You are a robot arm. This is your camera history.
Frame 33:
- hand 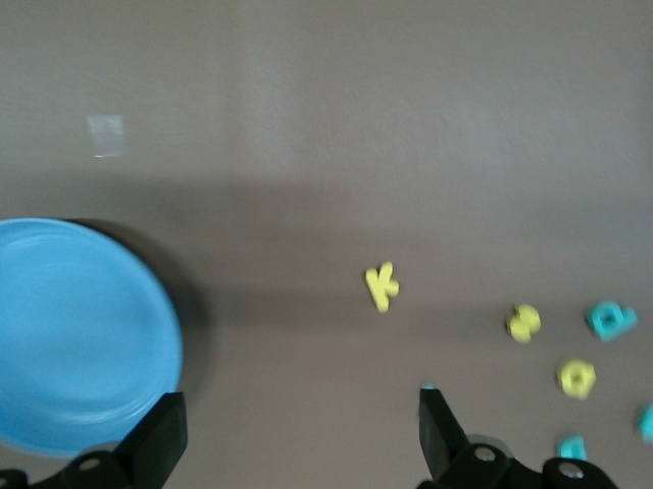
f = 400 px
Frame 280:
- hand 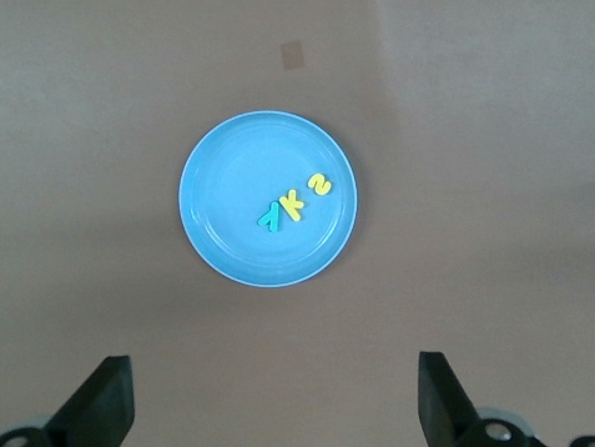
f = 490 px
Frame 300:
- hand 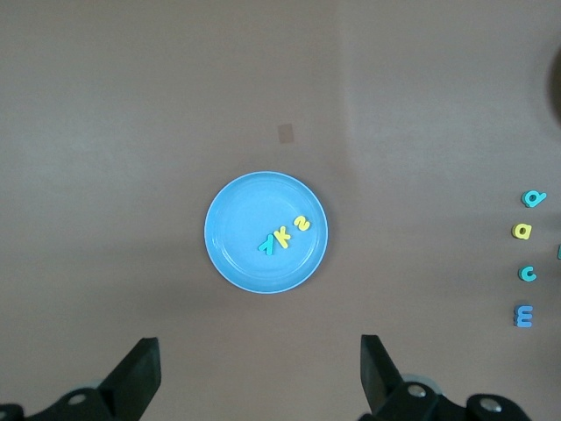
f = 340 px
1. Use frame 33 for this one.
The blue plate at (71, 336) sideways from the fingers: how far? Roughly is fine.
left 8 inches
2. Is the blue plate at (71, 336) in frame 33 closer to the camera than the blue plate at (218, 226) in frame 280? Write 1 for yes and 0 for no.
1
